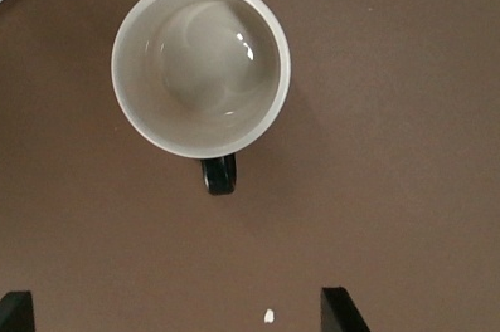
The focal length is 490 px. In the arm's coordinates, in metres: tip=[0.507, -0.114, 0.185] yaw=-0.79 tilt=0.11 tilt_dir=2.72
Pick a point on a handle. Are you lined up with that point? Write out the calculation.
Handle: at (217, 170)
Where the gripper would land: (217, 171)
Offset right in the image ≈ 0.000 m
Offset up in the image ≈ 0.001 m
Image right, in the arm's axes = (cos(yaw), sin(yaw)) = (cos(-0.79), sin(-0.79)) = (0.704, -0.710)
Image up, in the arm's axes = (-sin(yaw), cos(yaw)) = (0.710, 0.704)
Move = offset right × image right + offset up × image up = 0.000 × (0.704, -0.710) + 0.001 × (0.710, 0.704) = (0.001, 0.001) m
Goal = tip + move = (0.507, -0.114) + (0.001, 0.001) = (0.508, -0.113) m
Distance to move = √(0.001² + 0.001²) = 0.001 m
Lined up (within 0.02 m)? 0.001 < 0.02, so yes
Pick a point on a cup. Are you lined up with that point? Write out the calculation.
Cup: at (200, 69)
Where the gripper would land: (217, 171)
Offset right in the image ≈ -0.013 m
Offset up in the image ≈ 0.065 m
Image right, in the arm's axes = (cos(yaw), sin(yaw)) = (cos(-0.79), sin(-0.79)) = (0.704, -0.710)
Image up, in the arm's axes = (-sin(yaw), cos(yaw)) = (0.710, 0.704)
Move = offset right × image right + offset up × image up = -0.013 × (0.704, -0.710) + 0.065 × (0.710, 0.704) = (0.037, 0.055) m
Goal = tip + move = (0.507, -0.114) + (0.037, 0.055) = (0.544, -0.059) m
Distance to move = √(0.037² + 0.055²) = 0.066 m
Lined up (within 0.02 m)? 0.066 ≥ 0.02, so no
